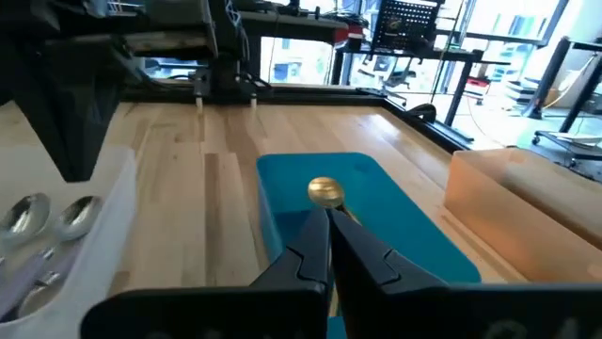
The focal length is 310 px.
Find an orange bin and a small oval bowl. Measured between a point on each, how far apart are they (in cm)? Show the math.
Orange bin: pixel (550, 194), depth ≈ 37.3 cm
Small oval bowl: pixel (25, 217), depth ≈ 26.7 cm
Difference across the image ≈ 55.3 cm
Depth difference = 37.3 − 26.7 = 10.6 cm
Straight-line distance = √(difference across the image² + depth difference²) = √(55.3² + 10.6²) = 56.3 cm
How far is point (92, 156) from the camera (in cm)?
18.3
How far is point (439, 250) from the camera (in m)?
0.226
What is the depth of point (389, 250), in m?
0.073
